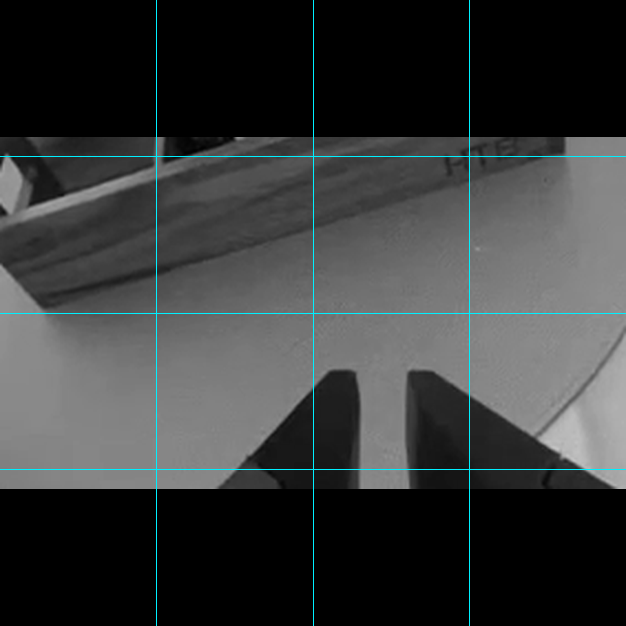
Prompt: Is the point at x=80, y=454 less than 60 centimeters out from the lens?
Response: Yep

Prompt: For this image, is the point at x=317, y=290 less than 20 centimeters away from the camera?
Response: Nope

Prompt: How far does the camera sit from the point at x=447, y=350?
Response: Close to 24.5 centimeters.

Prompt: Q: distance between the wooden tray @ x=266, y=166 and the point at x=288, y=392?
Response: Best guess: 8.9 centimeters.

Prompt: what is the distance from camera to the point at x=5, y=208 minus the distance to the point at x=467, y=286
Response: Around 6.7 centimeters, I think.

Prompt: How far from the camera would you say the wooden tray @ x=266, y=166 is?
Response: It's about 28.0 centimeters away.

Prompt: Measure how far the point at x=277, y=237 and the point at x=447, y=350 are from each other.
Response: They're about 9.8 centimeters apart.

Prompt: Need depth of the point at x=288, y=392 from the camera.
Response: It's roughly 25.5 centimeters from the lens.

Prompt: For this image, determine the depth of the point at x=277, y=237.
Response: Roughly 30.7 centimeters from the viewpoint.

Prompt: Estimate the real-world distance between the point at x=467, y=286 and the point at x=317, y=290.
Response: 5.9 centimeters or so.

